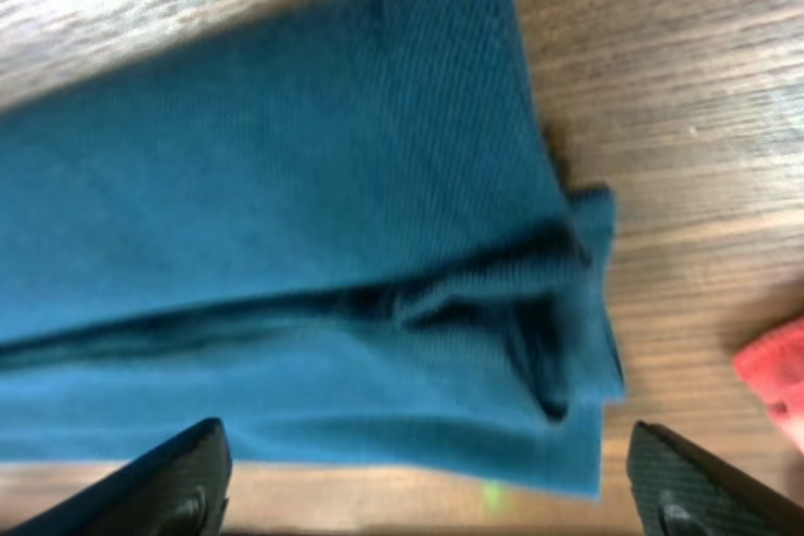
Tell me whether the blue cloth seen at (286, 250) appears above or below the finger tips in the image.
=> above
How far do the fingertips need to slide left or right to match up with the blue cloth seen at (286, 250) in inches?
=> left by 1.4 inches
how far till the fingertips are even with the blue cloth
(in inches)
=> about 1.2 inches
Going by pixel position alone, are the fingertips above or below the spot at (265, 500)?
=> above
